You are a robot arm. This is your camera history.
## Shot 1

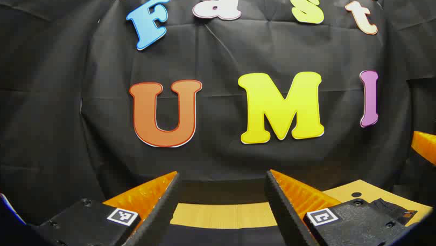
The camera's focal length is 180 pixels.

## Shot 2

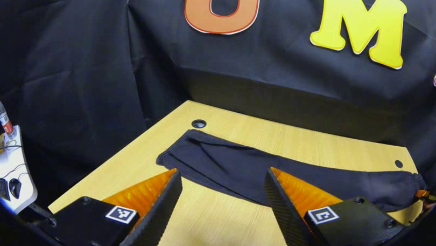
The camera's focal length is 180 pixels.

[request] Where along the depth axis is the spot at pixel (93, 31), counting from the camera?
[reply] 46.1 centimetres
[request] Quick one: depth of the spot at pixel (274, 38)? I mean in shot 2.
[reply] 42.8 centimetres
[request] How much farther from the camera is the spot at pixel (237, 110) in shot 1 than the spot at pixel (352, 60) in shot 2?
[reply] 28.2 centimetres
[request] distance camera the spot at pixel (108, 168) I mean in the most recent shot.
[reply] 39.3 centimetres
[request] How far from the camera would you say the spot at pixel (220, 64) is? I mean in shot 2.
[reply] 54.1 centimetres
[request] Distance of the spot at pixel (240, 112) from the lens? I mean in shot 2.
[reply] 66.1 centimetres
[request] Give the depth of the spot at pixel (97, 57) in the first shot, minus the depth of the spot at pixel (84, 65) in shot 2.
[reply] 15.8 centimetres
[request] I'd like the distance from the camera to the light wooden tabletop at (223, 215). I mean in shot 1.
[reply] 60.6 centimetres
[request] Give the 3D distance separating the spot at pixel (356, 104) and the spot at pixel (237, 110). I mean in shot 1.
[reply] 52.7 centimetres
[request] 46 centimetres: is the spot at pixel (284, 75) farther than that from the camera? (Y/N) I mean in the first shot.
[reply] Y
